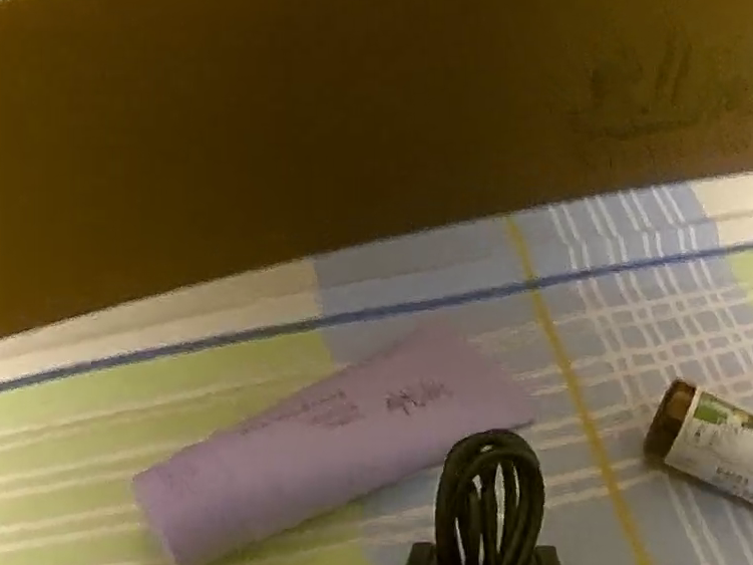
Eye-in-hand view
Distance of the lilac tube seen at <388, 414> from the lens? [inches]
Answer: About 7.8 in.
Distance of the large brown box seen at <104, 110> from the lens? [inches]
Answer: About 6.4 in.
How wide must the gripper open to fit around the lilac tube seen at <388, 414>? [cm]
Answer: About 3.2 cm.
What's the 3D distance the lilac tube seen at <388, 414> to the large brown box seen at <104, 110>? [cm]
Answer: About 11.1 cm.
